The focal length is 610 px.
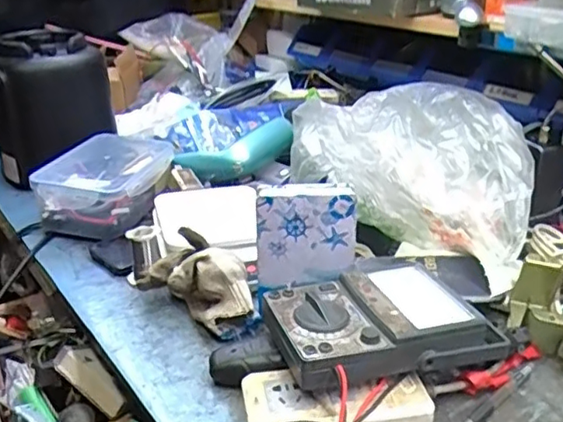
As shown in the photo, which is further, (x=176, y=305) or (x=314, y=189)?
(x=176, y=305)

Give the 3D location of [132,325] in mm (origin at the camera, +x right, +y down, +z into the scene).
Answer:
(-158, 121, 647)

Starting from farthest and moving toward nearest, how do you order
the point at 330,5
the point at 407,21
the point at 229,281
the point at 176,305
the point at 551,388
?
the point at 330,5
the point at 407,21
the point at 176,305
the point at 229,281
the point at 551,388

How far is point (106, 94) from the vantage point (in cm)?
108.3

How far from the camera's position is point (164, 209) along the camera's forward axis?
0.836 meters

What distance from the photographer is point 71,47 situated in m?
0.888

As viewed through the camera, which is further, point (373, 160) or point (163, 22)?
point (163, 22)

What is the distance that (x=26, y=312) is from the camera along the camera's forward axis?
2.752 feet

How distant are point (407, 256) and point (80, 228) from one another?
0.430m

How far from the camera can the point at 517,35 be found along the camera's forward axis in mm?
715

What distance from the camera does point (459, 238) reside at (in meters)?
0.649

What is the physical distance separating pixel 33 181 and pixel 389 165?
451mm

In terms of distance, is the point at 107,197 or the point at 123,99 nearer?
the point at 107,197

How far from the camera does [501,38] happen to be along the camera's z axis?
755 millimetres

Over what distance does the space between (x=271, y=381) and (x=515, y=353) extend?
0.237 m

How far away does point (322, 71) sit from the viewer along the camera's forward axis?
1.159 meters

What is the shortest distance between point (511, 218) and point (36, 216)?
0.607m

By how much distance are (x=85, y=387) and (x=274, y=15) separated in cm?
91.8

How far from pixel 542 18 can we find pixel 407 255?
0.302 m

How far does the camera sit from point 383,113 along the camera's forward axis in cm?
67.9

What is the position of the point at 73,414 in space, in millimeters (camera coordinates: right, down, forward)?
(-217, 212, 638)

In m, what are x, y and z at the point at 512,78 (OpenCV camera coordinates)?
(0.368, -0.210, 0.955)

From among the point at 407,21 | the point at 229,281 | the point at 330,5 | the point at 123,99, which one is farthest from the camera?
the point at 123,99
